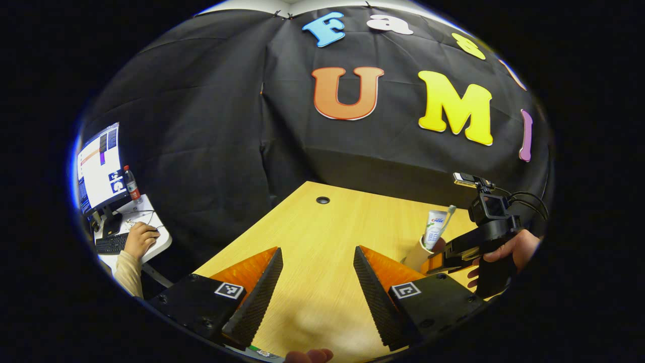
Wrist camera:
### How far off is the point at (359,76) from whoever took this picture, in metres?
0.497 metres

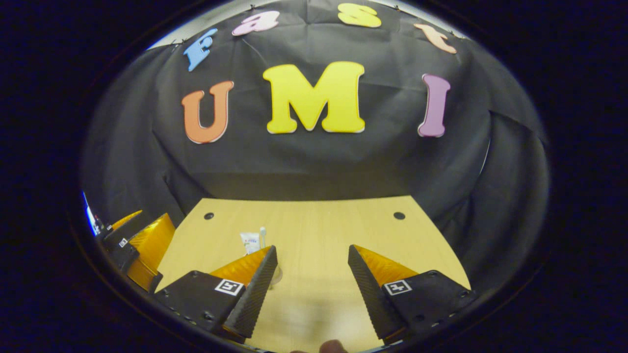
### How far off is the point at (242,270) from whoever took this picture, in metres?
0.102 metres

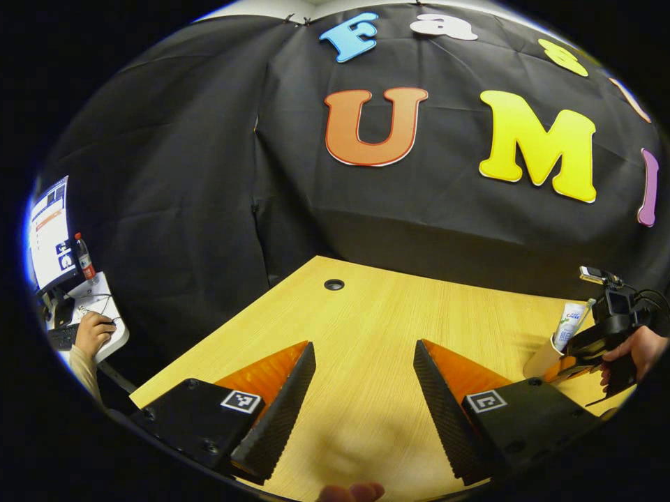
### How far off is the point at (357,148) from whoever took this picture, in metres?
0.545 metres

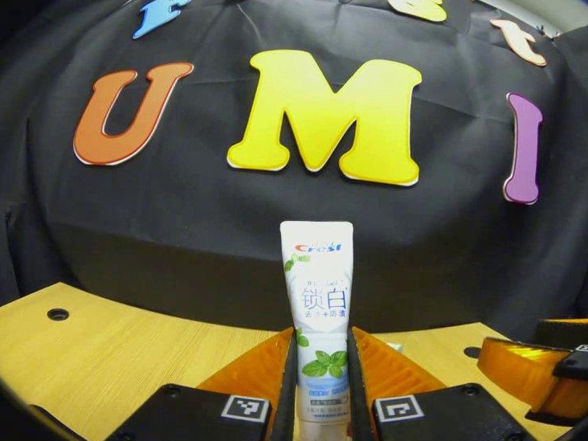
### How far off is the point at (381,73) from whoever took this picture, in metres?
0.405 metres

